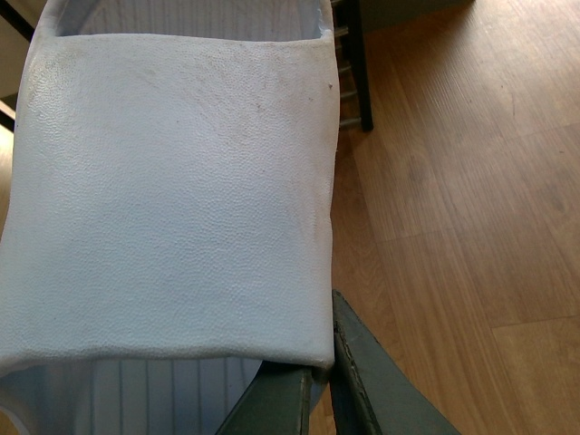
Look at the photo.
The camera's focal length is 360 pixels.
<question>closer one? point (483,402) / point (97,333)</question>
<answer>Point (97,333)</answer>
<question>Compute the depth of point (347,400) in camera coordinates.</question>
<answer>About 2.8 in</answer>
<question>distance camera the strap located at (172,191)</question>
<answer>About 2.9 in</answer>
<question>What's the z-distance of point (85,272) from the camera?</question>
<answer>About 2.7 in</answer>
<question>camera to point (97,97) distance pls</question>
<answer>About 3.3 in</answer>
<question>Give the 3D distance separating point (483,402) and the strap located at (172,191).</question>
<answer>About 19.9 in</answer>
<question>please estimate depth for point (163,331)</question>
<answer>About 2.5 in</answer>
